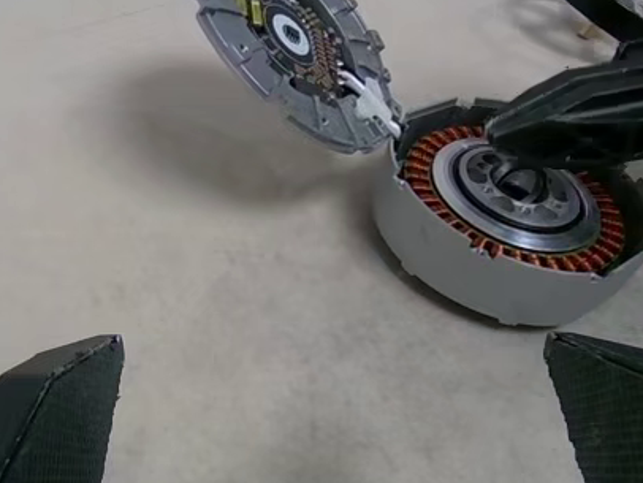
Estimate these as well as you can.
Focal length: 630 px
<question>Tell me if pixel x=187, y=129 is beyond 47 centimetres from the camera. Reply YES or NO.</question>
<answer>NO</answer>
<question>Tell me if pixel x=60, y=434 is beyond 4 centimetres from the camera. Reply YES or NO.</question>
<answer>YES</answer>
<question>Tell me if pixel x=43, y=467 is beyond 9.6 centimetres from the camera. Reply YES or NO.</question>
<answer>NO</answer>
